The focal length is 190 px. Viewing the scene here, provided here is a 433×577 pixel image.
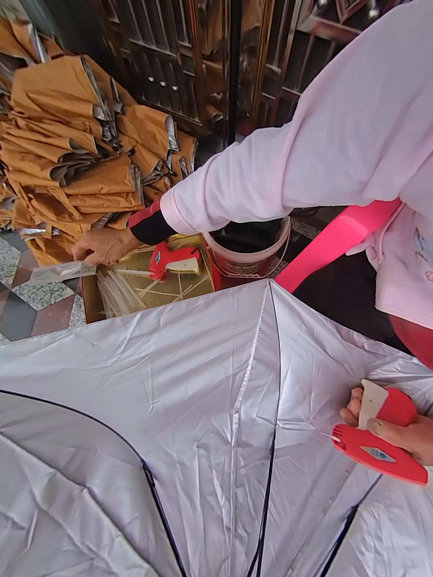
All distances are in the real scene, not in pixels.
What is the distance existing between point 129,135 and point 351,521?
1.148 m

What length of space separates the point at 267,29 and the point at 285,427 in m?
1.102

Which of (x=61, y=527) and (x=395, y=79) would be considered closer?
(x=395, y=79)

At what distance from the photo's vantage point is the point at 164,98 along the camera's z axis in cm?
74.7

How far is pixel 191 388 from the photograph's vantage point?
0.267 meters

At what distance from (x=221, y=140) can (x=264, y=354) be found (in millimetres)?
978

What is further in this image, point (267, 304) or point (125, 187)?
point (125, 187)

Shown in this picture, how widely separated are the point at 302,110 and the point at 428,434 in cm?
42.5

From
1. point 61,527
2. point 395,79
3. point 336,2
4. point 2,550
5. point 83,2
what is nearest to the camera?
point 395,79

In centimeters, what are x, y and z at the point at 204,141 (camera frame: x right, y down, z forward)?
(-5.2, -66.7, 85.1)

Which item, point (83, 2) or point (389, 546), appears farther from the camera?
point (83, 2)

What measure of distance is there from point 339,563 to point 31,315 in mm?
1090

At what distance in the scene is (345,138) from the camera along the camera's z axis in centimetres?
14.8

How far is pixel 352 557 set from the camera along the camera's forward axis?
0.280m

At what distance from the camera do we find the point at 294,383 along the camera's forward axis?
0.314 metres

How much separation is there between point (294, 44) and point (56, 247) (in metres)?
0.978

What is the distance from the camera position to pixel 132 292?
48.1 centimetres

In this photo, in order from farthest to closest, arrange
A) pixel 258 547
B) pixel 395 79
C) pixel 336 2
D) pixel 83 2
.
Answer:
pixel 83 2 > pixel 336 2 > pixel 258 547 > pixel 395 79

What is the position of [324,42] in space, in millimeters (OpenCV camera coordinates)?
(252, -571, 437)

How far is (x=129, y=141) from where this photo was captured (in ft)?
2.277

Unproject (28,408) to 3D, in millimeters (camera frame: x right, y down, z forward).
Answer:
(-191, 122, 191)

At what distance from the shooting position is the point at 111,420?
241 millimetres

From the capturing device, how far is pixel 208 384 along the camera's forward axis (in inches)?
10.91
